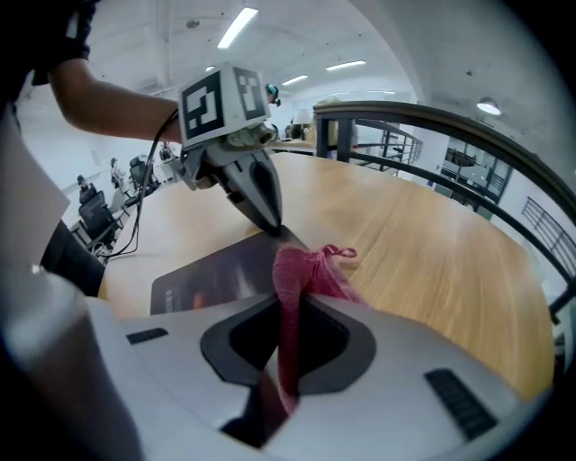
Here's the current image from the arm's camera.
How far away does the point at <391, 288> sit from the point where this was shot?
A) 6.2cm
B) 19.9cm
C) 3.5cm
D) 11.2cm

D

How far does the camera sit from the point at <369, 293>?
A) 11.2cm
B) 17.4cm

A

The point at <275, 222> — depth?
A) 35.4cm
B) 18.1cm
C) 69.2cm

B

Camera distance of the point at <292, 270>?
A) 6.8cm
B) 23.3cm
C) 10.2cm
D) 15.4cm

C

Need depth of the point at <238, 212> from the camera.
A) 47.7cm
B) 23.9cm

B

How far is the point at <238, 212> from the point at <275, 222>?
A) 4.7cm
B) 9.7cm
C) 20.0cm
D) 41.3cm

B

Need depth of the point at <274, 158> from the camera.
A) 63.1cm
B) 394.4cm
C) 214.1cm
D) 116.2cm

A

